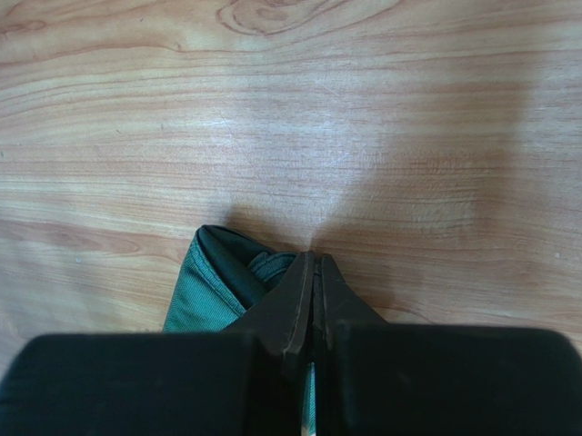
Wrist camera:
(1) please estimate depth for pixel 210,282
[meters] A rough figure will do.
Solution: 0.16 m
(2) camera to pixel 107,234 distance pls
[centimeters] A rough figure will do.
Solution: 20 cm
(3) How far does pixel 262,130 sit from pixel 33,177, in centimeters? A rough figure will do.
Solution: 14 cm
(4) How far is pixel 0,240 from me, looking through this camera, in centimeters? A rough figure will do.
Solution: 25 cm
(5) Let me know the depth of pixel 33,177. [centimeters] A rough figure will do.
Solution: 20 cm
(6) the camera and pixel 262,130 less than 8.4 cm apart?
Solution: no
